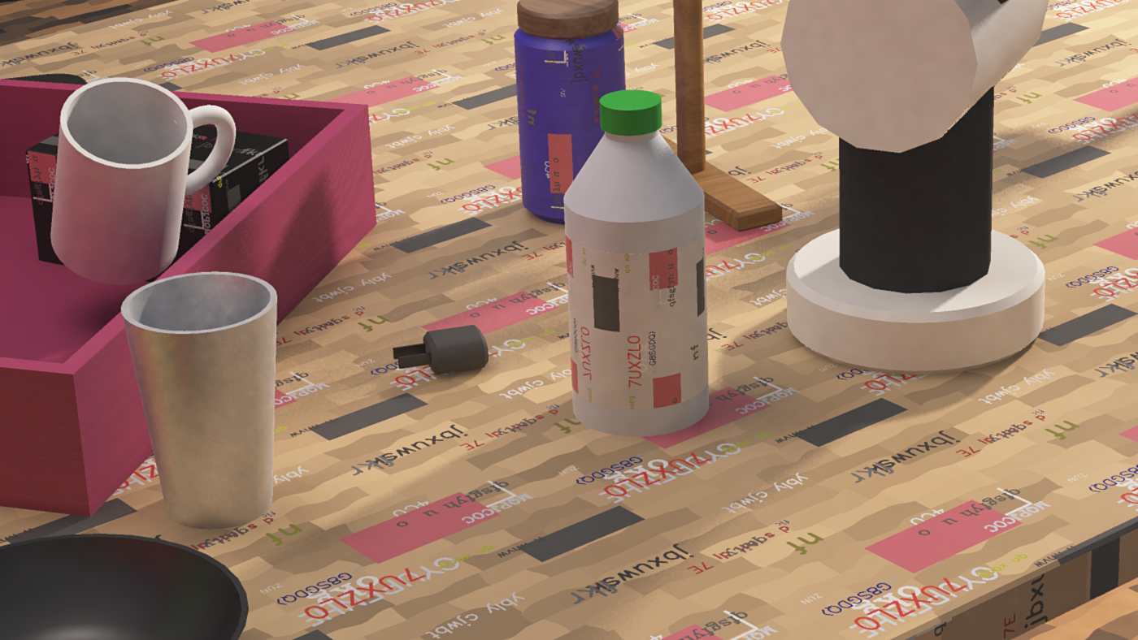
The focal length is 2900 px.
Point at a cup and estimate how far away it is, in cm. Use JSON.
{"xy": [207, 392], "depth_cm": 132.9}
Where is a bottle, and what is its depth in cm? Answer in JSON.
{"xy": [636, 278], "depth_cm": 140.4}
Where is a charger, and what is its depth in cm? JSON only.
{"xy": [446, 351], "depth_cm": 150.5}
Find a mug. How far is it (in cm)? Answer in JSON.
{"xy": [126, 201], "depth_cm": 150.6}
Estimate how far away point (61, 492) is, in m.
1.382
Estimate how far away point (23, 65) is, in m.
2.012
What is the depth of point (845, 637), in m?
1.250
